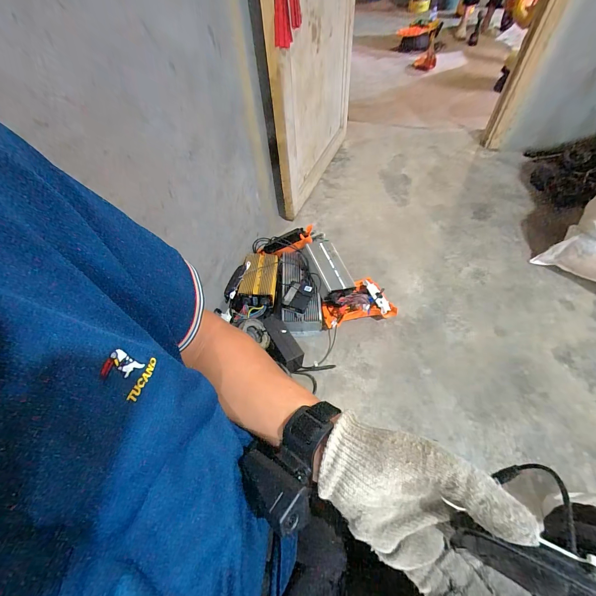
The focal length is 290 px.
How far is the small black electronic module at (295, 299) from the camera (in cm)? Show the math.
Endpoints: (305, 281), (291, 310)
Physical size ≈ 10.8 cm
Size in the image = √((305 - 291)² + (310 - 281)²) = 32 px
Depth = focal length · physical size / size in the image = 290 · 10.8 / 32 = 97.9 cm
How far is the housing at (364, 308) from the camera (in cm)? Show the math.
Endpoints: (322, 322), (397, 308)
Physical size ≈ 27.0 cm
Size in the image = √((397 - 322)² + (322 - 308)²) = 76 px
Depth = focal length · physical size / size in the image = 290 · 27.0 / 76 = 103.0 cm
